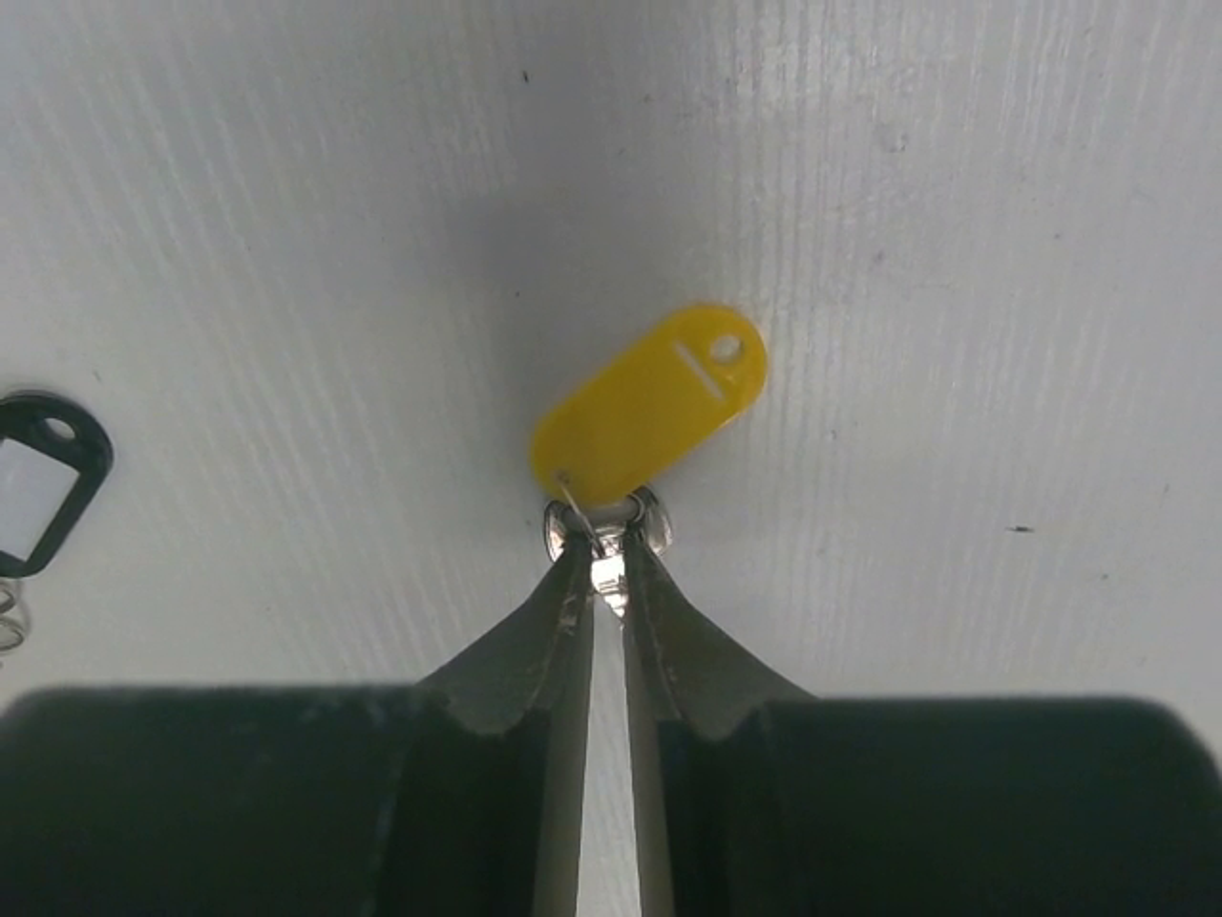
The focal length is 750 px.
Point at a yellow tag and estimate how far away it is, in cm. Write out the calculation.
Pixel: (694, 373)
Endpoints: (543, 486), (753, 327)
Span in the image = sqrt((753 - 543)^2 + (486 - 327)^2) = 263 px
Actual span: about 5.0 cm
Distance = focal length * actual span / span in the image = 750 * 5.0 / 263 = 14.3 cm
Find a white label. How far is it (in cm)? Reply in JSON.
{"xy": [35, 482], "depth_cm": 14.7}
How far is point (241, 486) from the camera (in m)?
0.148
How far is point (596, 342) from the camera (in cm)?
13.1
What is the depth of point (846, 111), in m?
0.111
